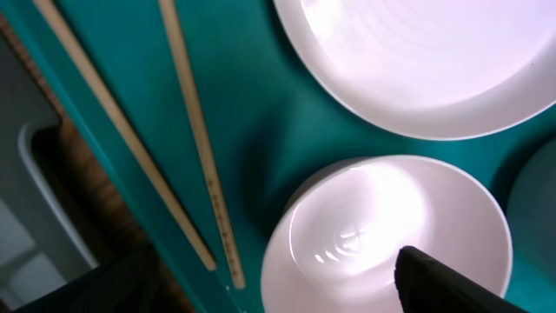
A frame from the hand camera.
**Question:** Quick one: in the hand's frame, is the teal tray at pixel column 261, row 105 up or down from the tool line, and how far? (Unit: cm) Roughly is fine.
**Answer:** It's 3 centimeters up.

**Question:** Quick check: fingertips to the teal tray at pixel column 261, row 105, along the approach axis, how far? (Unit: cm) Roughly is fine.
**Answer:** Around 8 centimeters to go.

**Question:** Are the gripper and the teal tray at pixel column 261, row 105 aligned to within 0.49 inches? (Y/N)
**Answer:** N

